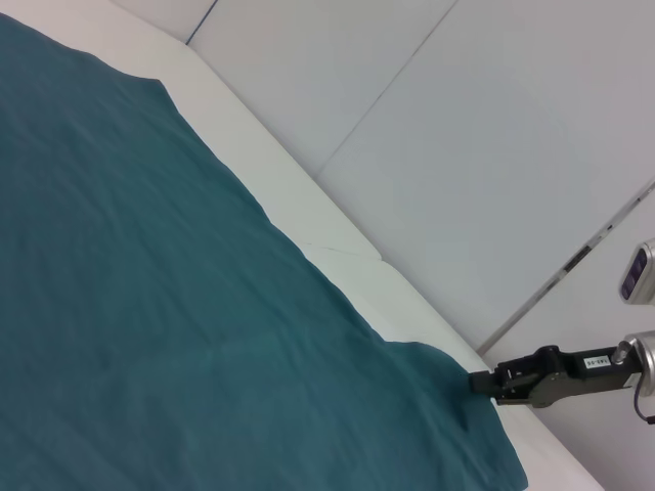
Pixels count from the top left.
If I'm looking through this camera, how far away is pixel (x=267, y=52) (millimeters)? The camera is 1052mm from pixel (x=267, y=52).
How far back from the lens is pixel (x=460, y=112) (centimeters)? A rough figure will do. 89cm.
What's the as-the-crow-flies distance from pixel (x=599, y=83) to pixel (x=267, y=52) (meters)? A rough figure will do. 0.52m or so.
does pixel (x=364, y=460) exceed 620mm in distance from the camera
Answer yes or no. No
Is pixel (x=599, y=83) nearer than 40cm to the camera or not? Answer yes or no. No
